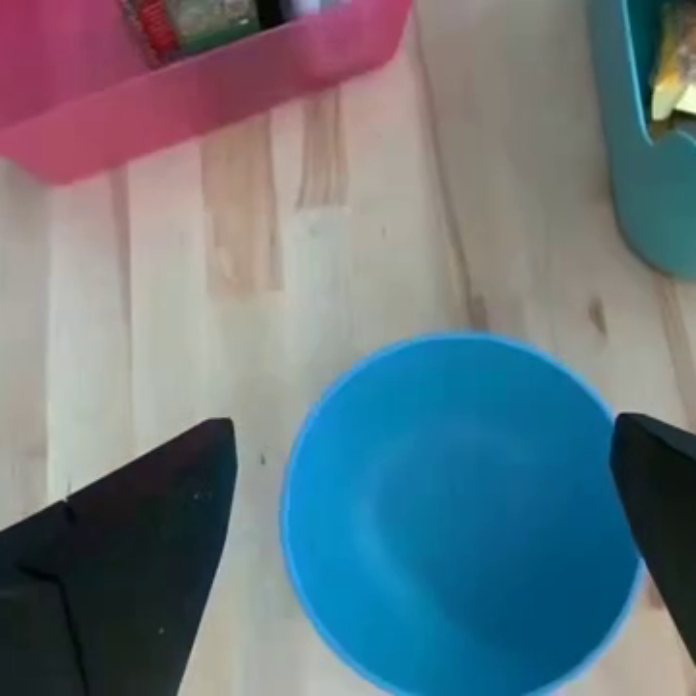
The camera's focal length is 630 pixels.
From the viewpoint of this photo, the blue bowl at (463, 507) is thirty-two centimetres away.
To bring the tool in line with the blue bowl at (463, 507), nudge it right.
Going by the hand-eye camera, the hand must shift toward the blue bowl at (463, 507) down.
